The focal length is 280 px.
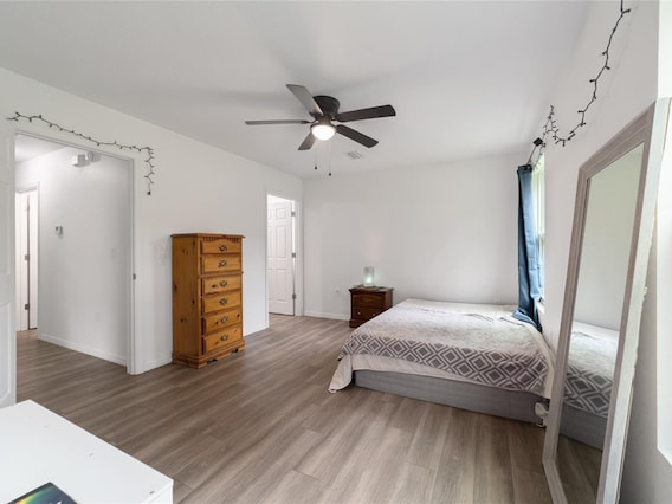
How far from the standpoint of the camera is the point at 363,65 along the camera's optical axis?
1.98m

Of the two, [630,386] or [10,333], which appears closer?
[630,386]

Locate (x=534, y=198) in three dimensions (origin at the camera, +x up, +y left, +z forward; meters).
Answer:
(0.63, -2.32, 3.15)

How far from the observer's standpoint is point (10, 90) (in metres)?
2.21

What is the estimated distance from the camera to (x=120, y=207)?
3.25 meters

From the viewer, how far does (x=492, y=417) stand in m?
2.07

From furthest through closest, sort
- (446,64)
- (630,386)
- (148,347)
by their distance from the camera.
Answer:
(148,347) → (446,64) → (630,386)

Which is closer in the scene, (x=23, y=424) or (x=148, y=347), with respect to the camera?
(x=23, y=424)

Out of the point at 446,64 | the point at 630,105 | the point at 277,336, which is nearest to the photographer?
the point at 630,105

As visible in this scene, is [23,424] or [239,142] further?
[239,142]

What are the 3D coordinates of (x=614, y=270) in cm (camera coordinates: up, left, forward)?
(-7, -112, 107)

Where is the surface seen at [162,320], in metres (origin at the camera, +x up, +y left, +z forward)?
(-0.75, 1.91, 3.23)

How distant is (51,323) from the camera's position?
3.97 m

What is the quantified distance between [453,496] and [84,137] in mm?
3787

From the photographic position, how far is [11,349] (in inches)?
82.8

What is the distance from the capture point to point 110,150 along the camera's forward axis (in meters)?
2.77

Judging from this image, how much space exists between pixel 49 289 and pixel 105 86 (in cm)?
317

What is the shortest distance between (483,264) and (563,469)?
9.81 ft

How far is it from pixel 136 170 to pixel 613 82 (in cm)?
371

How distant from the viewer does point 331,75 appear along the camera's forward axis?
2.09 meters

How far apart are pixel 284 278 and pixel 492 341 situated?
385 cm

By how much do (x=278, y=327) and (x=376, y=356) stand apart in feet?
8.24

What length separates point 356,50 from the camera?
1.83m
